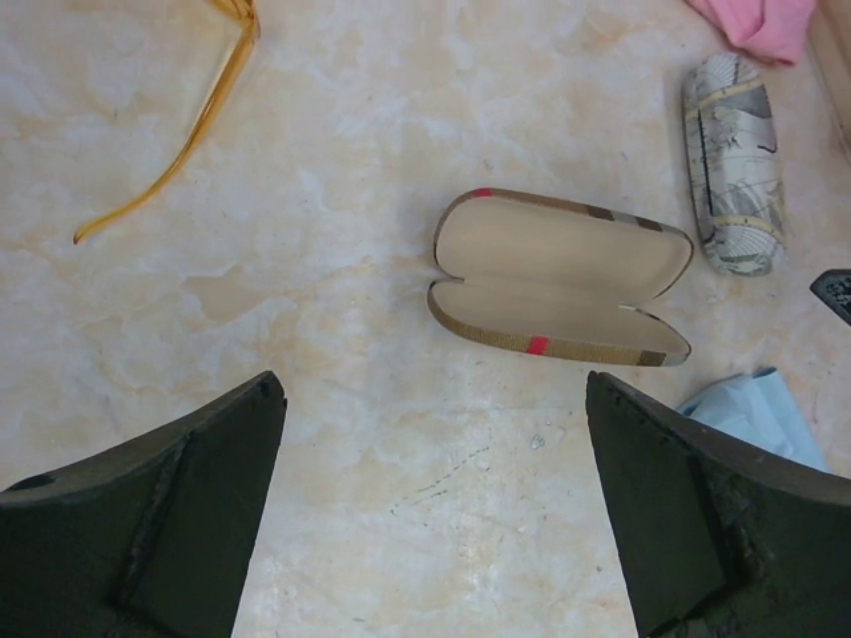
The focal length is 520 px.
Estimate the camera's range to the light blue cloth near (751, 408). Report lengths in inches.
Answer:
Depth: 14.3 in.
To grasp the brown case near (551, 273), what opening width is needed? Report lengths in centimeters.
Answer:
Around 8.5 cm across.
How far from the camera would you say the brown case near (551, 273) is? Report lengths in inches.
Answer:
12.9 in or so.
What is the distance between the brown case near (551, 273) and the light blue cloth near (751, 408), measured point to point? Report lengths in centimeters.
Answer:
About 18.1 cm, straight-line.
